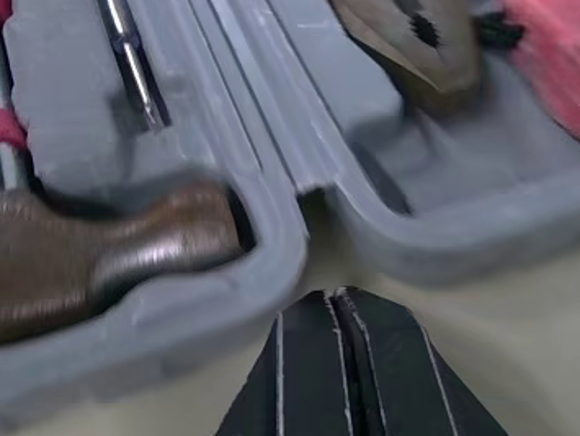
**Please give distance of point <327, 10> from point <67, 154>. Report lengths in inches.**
About 2.4 in

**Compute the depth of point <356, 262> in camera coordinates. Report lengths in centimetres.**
About 11.8 cm

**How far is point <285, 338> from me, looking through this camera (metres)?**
About 0.080 m

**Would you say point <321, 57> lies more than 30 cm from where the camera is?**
No

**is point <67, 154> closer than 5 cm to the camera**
No

